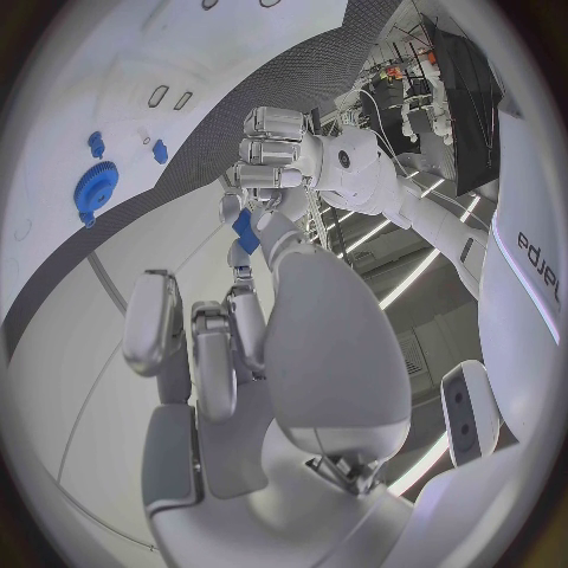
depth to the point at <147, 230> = 790 mm.
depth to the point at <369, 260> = 3537 mm.
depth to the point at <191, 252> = 1027 mm.
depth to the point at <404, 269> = 2822 mm.
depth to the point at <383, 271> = 3139 mm.
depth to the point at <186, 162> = 285 mm.
